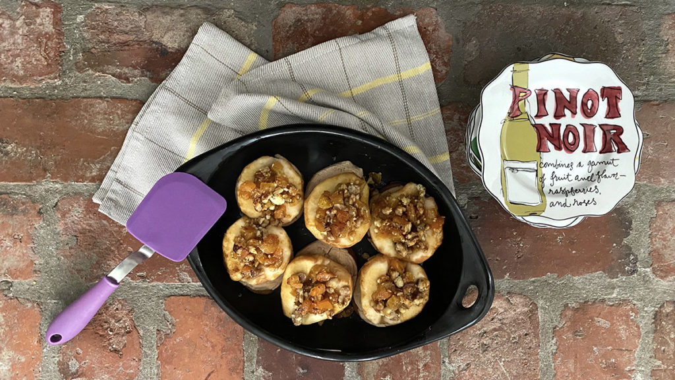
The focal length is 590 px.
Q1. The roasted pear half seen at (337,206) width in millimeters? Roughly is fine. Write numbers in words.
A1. Sixty-six millimetres.

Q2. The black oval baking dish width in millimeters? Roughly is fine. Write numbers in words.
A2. Two hundred forty-six millimetres.

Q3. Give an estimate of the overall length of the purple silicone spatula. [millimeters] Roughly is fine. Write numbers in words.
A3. Two hundred twenty-seven millimetres.

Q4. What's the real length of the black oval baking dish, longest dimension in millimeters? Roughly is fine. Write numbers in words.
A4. Three hundred sixty-six millimetres.

